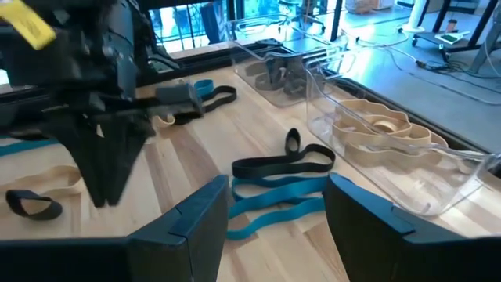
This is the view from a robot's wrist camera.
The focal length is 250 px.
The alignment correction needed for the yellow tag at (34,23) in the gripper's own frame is 15cm to the left and 7cm up.
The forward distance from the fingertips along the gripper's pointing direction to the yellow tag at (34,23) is 8cm.
